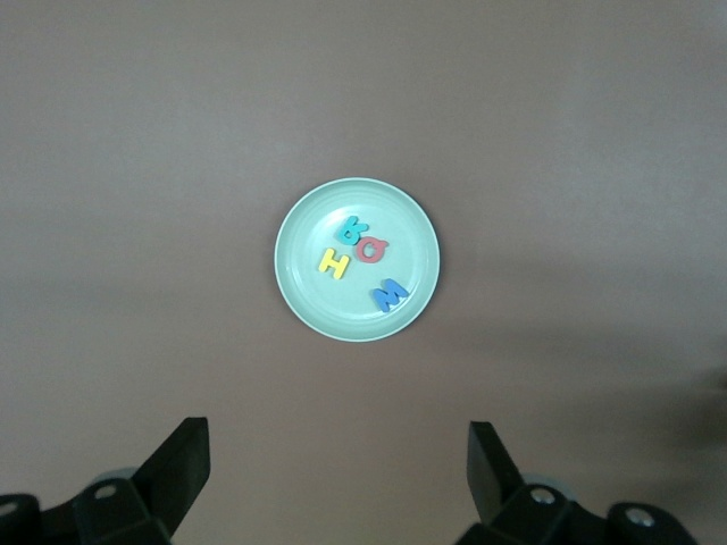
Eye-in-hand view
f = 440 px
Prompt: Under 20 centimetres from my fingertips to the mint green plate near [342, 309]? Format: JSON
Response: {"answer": false}

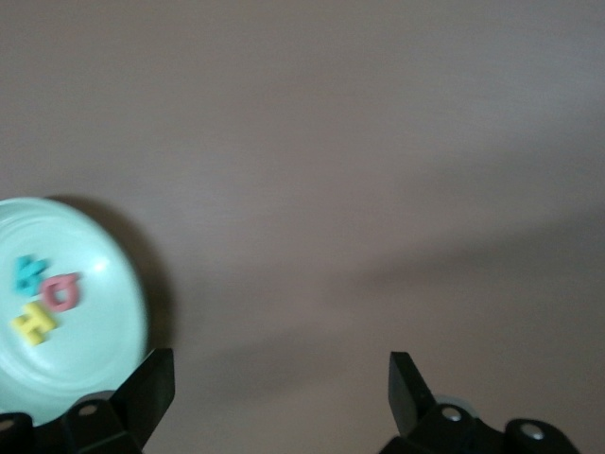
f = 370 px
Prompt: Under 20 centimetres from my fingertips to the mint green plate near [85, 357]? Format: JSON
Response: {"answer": false}

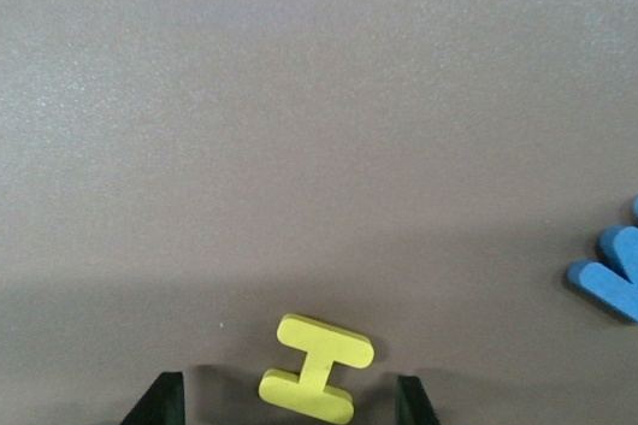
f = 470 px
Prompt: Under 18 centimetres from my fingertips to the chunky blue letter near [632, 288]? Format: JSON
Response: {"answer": true}

